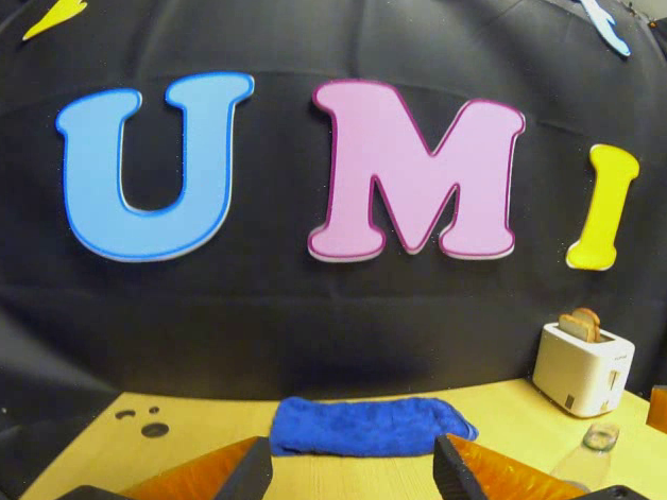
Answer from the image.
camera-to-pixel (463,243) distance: 20.4 inches
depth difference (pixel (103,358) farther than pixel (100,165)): 4.4 inches
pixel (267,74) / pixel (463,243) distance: 16.7 inches
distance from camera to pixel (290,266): 19.9 inches
